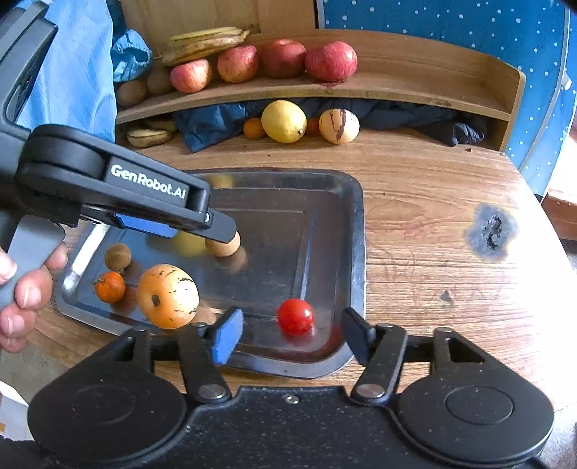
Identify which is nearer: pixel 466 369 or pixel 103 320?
pixel 466 369

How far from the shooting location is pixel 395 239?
9.05 inches

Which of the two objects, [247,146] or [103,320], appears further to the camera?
[247,146]

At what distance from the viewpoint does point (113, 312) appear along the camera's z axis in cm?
20.7

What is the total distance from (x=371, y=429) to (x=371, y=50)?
459 mm

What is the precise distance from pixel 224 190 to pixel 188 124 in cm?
17.0

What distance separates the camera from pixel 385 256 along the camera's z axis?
220 mm

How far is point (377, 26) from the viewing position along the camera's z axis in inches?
11.71

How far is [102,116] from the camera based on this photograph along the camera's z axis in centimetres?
33.8

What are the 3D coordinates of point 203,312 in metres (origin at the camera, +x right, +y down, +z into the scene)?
(-0.071, 0.051, 0.204)

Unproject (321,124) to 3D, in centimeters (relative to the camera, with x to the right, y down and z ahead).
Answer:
(3.8, -15.6, 31.4)

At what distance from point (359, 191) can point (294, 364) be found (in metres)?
0.17

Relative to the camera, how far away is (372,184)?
0.28 metres

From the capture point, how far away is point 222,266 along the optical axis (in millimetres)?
230

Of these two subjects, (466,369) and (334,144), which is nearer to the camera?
(466,369)

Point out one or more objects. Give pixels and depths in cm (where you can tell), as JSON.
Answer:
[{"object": "brown fruit", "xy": [225, 246]}, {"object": "orange striped fruit", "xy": [167, 296], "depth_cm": 16.8}, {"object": "lemon", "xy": [284, 120], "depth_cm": 30.7}, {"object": "red cherry tomato", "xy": [296, 315], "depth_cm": 17.3}]

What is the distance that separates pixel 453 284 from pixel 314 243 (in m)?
0.13

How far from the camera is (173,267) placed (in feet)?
0.60
